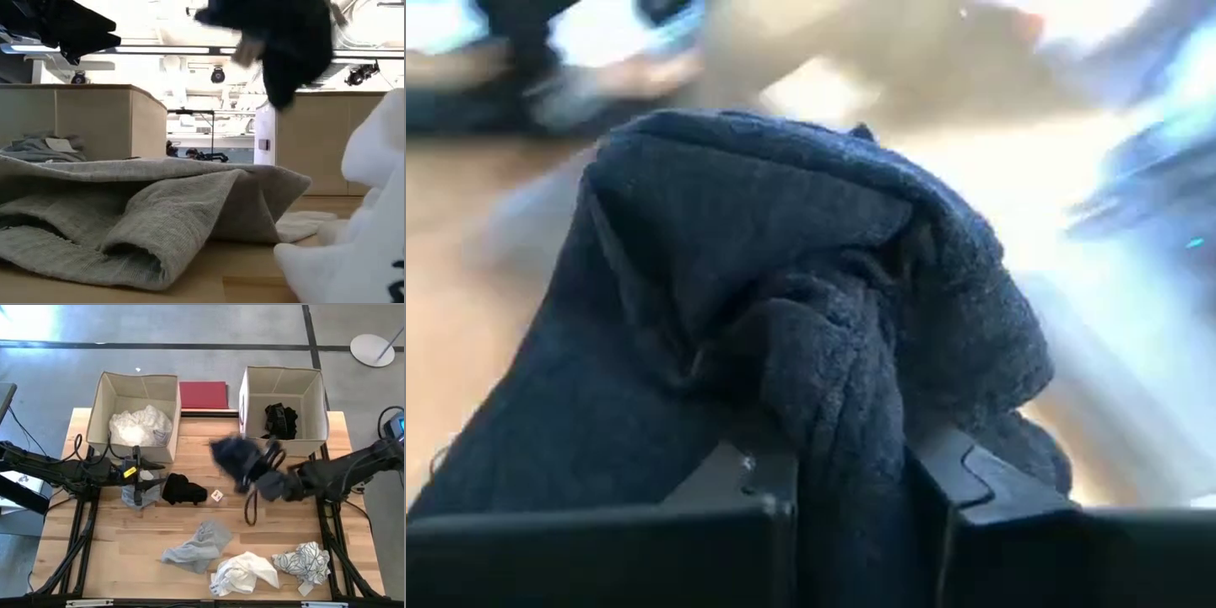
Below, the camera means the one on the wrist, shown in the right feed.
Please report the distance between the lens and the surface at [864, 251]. Around 105 millimetres.
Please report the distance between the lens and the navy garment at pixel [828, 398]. Around 82 millimetres.
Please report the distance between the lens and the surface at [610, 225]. Around 120 millimetres.
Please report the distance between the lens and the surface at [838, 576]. Around 72 millimetres.
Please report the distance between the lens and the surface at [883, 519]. Around 73 millimetres.
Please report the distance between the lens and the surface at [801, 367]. Around 85 millimetres.
